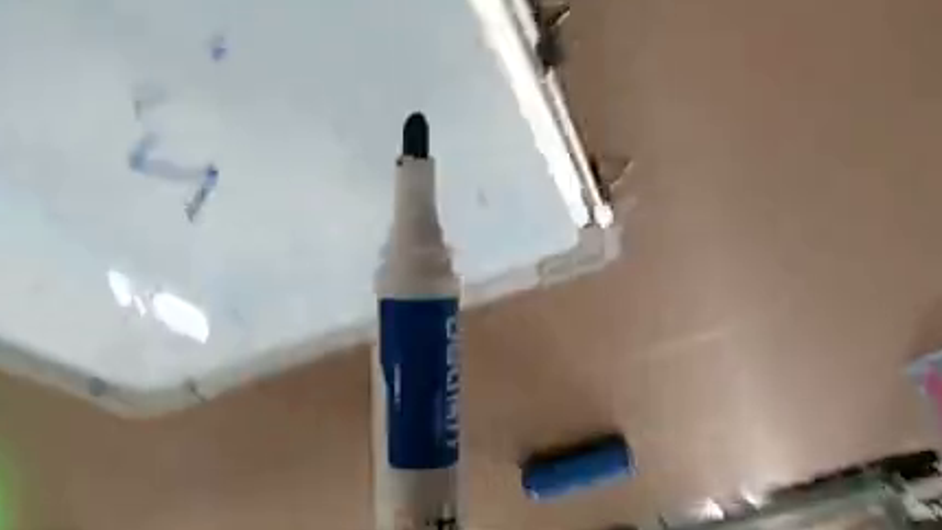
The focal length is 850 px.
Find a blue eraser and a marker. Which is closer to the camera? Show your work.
Blue eraser: pixel (555, 474), depth ≈ 82.4 cm
Marker: pixel (417, 283), depth ≈ 13.4 cm
Compare the depths: 13.4 < 82.4
Closer: marker
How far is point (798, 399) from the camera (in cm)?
84.5
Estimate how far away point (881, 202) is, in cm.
48.1
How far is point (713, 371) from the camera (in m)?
0.694
